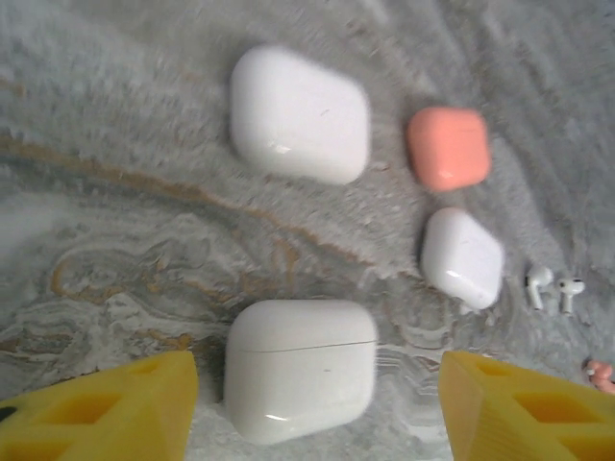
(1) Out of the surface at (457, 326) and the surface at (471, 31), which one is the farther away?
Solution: the surface at (471, 31)
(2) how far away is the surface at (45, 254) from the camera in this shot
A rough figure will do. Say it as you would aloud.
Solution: ten centimetres
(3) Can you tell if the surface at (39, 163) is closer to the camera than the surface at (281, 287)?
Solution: yes
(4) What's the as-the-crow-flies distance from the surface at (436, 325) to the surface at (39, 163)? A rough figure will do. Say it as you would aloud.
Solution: nineteen centimetres
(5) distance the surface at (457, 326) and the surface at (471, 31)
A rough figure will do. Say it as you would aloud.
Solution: twenty-one centimetres
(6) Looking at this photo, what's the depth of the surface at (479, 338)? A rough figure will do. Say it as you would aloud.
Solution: twenty-three centimetres
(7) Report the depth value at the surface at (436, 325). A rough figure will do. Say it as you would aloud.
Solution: twenty centimetres
